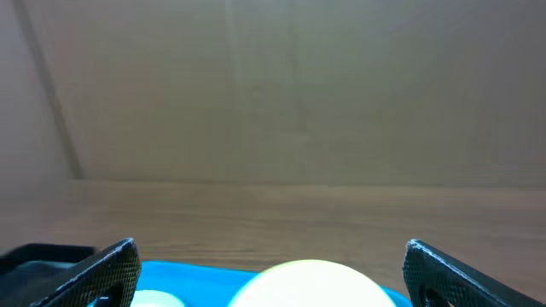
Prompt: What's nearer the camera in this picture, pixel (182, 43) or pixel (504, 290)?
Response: pixel (504, 290)

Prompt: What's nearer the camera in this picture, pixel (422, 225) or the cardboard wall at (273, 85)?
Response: pixel (422, 225)

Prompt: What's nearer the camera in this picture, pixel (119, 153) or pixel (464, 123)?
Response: pixel (464, 123)

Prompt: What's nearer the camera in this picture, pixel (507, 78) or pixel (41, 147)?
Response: pixel (507, 78)

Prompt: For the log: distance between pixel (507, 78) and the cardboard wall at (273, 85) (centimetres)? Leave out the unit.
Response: 42.7

